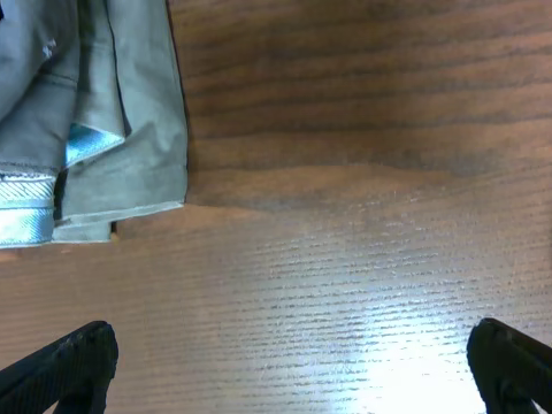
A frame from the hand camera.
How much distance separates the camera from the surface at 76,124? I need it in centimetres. 16.3 centimeters.
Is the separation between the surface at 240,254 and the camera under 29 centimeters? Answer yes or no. Yes.
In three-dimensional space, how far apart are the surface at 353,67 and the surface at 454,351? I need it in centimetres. 13.8 centimeters.
